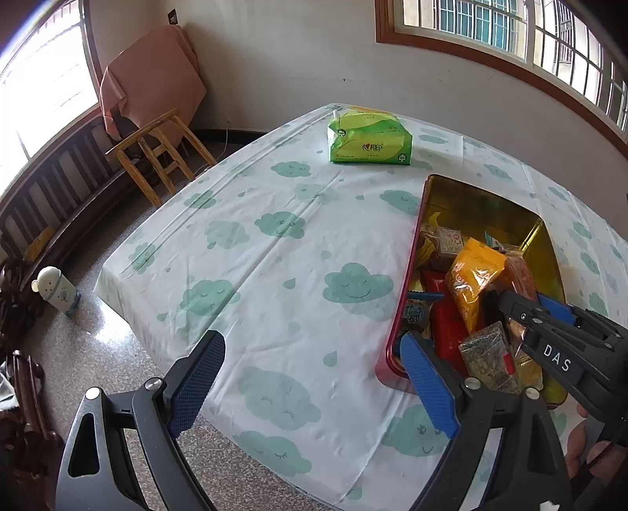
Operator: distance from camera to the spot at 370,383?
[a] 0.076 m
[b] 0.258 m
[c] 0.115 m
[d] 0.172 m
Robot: [d]
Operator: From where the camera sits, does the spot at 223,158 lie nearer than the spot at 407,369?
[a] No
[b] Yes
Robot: [a]
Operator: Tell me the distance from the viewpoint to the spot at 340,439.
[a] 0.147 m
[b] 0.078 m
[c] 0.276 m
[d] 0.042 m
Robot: [a]
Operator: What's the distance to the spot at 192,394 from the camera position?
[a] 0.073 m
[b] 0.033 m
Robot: [a]
